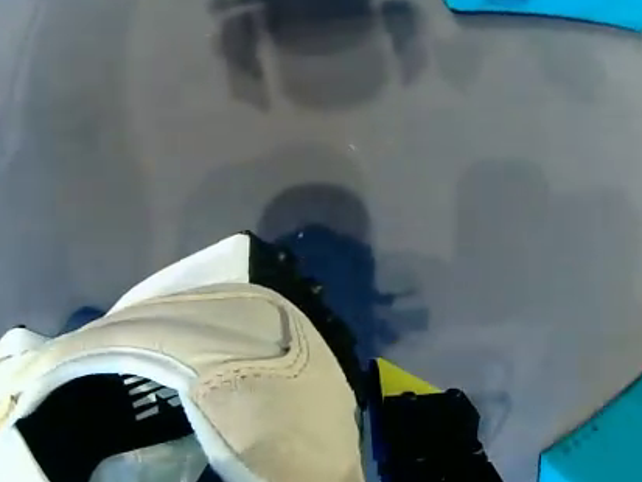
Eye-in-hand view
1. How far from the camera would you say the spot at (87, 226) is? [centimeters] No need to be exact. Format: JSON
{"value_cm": 19}
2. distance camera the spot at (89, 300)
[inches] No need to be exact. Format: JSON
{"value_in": 8}
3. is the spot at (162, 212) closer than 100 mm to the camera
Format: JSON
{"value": false}
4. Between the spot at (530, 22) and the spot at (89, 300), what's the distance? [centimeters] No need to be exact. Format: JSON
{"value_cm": 41}
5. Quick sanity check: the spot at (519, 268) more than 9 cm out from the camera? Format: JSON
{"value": true}
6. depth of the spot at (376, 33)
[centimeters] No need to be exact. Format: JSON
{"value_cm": 18}
